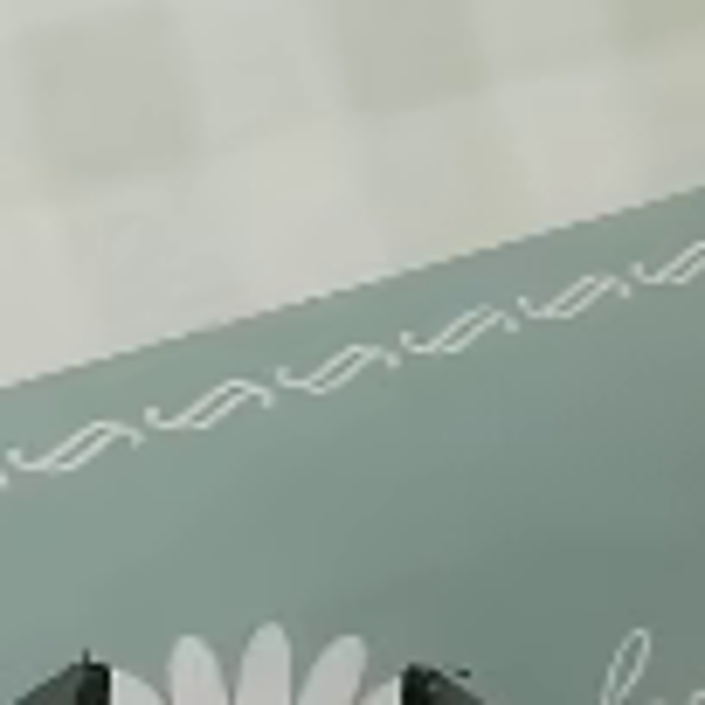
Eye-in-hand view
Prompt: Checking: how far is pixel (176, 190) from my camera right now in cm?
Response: About 39.8 cm from the camera.

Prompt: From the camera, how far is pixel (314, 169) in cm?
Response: That's 41.1 cm.

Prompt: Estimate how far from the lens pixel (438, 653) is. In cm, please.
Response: Its depth is about 42.5 cm.

